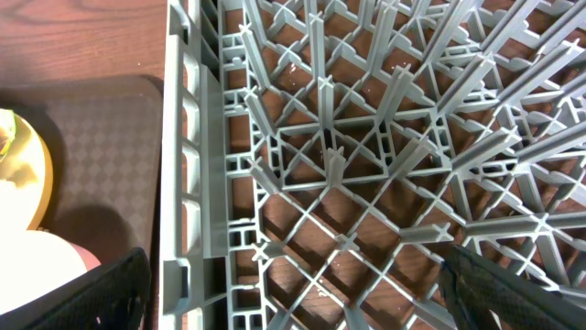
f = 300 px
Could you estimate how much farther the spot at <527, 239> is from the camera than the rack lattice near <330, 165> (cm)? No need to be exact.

4 centimeters

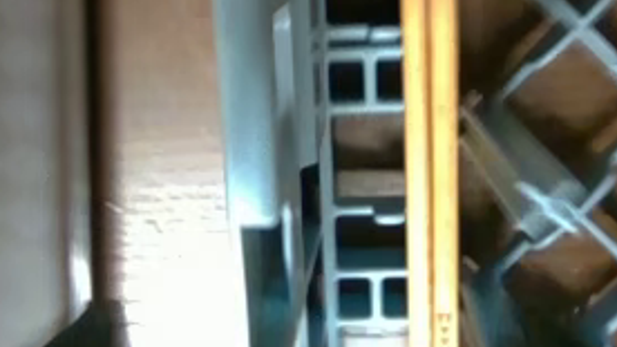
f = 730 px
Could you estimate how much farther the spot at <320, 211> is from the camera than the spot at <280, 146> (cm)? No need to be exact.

8 centimeters

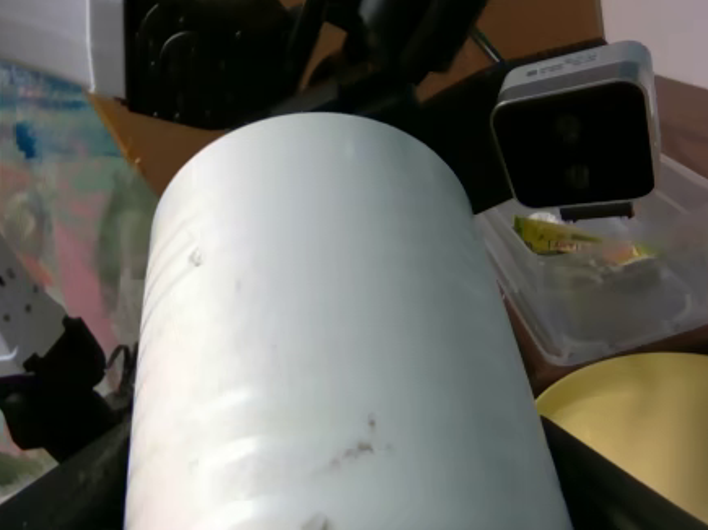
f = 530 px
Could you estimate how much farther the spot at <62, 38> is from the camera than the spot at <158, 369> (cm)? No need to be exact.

15 centimeters

